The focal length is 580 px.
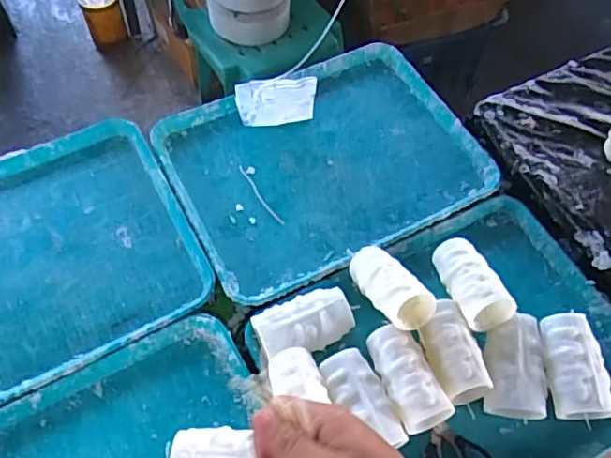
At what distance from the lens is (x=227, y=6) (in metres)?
1.421

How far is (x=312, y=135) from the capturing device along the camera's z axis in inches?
35.46

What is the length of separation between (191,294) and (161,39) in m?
1.443

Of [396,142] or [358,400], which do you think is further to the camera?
[396,142]

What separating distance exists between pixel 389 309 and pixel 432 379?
93mm

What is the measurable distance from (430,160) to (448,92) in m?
1.000

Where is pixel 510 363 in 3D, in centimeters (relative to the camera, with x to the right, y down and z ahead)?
(24.0, 15.8, 67.5)

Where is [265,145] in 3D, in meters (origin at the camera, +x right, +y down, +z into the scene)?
(-0.062, -0.128, 0.891)

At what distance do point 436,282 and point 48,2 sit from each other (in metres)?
1.915

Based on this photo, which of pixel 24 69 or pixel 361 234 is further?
pixel 24 69

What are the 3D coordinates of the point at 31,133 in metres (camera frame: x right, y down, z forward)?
(-0.835, -0.290, 1.756)

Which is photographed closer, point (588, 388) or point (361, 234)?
point (588, 388)

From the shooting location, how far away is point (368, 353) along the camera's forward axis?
0.705 metres

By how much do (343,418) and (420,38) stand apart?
142.1cm

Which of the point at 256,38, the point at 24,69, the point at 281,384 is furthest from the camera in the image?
the point at 24,69

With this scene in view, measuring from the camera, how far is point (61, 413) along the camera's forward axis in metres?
0.677

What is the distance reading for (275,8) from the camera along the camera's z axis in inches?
56.14

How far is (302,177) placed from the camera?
0.858m

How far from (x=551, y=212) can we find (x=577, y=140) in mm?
138

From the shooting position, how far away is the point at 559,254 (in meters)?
0.786

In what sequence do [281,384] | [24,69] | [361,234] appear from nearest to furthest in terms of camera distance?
[281,384]
[361,234]
[24,69]

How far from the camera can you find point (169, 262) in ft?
2.547

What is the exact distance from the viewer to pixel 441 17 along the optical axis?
158.9 centimetres
